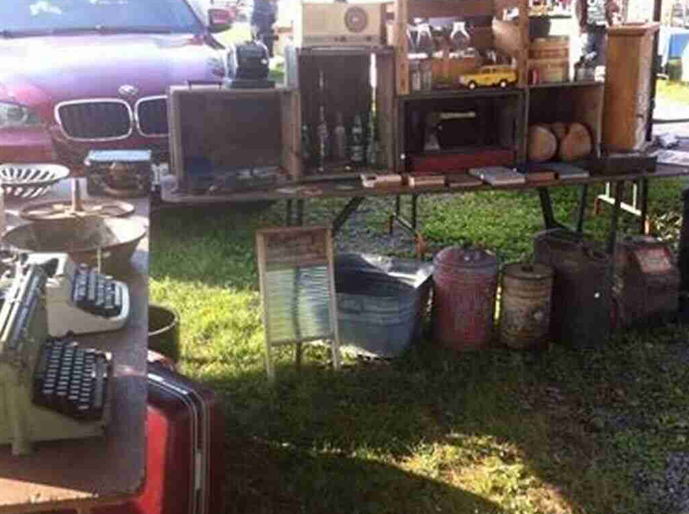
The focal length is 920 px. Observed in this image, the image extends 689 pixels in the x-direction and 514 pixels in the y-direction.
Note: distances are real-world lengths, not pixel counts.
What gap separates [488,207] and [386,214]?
754 mm

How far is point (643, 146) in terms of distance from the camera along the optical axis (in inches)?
181

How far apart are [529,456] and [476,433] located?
238 mm

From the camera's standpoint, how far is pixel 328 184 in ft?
13.3

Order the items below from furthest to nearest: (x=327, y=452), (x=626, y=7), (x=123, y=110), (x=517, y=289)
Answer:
(x=626, y=7)
(x=123, y=110)
(x=517, y=289)
(x=327, y=452)

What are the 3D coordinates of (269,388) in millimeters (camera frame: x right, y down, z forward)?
(-320, 564, 3934)

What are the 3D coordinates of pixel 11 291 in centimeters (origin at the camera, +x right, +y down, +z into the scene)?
(-65, 7, 179)

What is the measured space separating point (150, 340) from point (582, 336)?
205cm

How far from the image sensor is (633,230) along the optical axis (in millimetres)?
5969

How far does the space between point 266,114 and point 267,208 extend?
2.13 meters

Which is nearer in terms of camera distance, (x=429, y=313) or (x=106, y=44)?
(x=429, y=313)

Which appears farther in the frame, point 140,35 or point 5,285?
point 140,35

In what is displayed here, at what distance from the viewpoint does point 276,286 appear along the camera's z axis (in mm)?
4040

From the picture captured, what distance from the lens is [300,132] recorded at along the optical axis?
4038 mm

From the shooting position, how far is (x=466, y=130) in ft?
15.1

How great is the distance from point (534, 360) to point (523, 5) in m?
1.61

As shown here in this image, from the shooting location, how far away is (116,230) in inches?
107

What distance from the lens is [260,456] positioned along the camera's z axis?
11.2 feet

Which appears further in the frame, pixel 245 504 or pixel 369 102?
pixel 369 102

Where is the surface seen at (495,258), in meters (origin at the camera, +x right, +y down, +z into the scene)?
(0.71, 0.00, 4.30)

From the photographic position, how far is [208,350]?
14.1 ft

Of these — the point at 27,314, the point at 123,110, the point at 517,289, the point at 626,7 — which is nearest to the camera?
the point at 27,314

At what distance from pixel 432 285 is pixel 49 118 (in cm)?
235
